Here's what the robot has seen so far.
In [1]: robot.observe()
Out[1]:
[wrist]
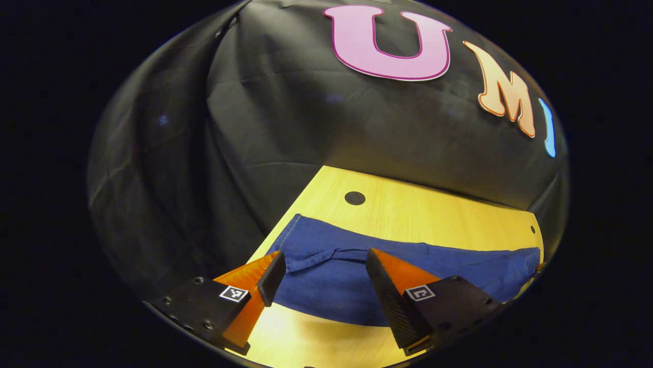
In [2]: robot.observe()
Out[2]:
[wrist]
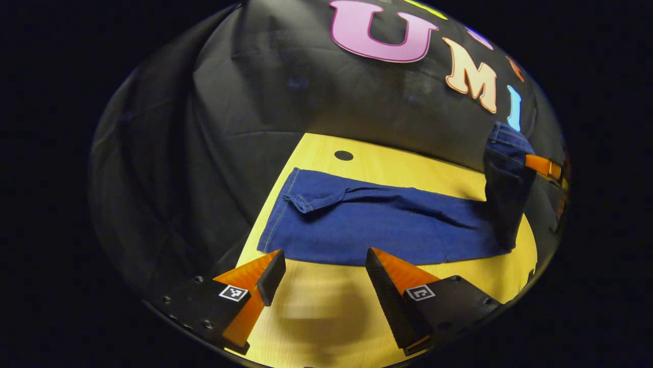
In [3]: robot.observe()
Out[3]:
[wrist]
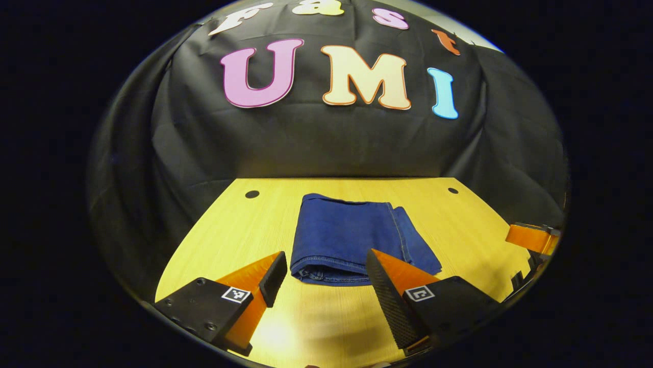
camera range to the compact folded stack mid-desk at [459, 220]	37.7 centimeters
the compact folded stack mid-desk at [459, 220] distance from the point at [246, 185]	76.9 centimeters
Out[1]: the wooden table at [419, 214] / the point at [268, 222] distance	63.7 centimeters
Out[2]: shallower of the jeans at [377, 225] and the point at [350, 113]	the jeans at [377, 225]
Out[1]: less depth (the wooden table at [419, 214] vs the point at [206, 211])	the wooden table at [419, 214]
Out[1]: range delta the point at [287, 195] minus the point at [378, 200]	22.6 centimeters
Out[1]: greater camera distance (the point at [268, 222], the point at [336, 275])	the point at [268, 222]
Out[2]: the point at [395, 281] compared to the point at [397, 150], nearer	the point at [395, 281]
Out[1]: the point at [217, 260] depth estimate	54.7 centimeters
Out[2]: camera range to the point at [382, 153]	48.8 centimeters
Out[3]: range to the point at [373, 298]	21.4 centimeters
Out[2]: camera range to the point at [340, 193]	29.7 centimeters
